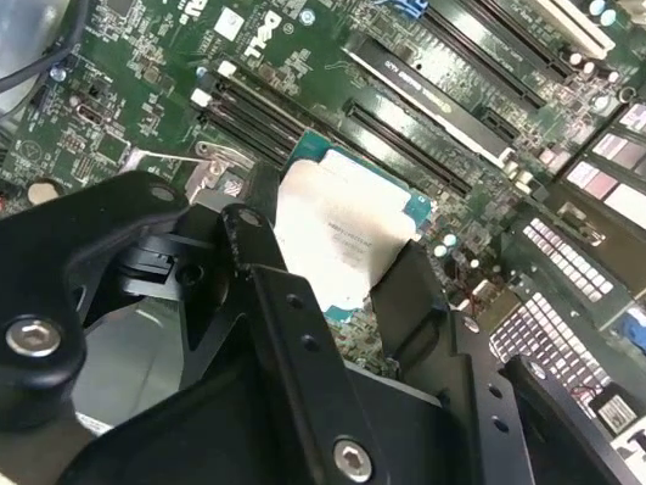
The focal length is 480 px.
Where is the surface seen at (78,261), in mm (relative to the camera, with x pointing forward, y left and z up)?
(76, 40, -3)

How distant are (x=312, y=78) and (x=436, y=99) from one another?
0.288 feet

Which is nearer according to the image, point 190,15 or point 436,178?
point 190,15

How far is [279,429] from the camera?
0.221 ft

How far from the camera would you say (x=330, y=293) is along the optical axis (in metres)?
0.154

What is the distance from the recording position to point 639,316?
21.7cm

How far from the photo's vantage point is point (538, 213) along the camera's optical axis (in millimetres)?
305

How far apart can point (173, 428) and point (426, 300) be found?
83 millimetres

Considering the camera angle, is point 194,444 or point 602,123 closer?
point 194,444

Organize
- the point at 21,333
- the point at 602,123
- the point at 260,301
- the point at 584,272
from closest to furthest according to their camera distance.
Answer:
the point at 21,333
the point at 260,301
the point at 584,272
the point at 602,123

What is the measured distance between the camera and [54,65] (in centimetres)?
26.1

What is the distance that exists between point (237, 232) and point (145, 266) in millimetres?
21

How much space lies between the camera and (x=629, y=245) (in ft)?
0.766

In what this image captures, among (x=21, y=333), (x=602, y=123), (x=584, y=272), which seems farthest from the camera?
(x=602, y=123)

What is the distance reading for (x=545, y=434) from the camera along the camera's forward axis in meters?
0.102

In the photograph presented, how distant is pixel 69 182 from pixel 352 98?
181mm

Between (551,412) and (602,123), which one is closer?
(551,412)

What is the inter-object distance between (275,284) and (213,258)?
0.98 inches

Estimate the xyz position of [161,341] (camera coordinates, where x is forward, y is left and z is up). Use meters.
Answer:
(0.318, 0.109, -0.067)

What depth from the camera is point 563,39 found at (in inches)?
10.74

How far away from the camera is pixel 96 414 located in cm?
24.6

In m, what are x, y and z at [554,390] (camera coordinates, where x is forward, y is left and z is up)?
(0.109, -0.052, -0.033)

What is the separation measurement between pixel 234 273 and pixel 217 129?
207 mm
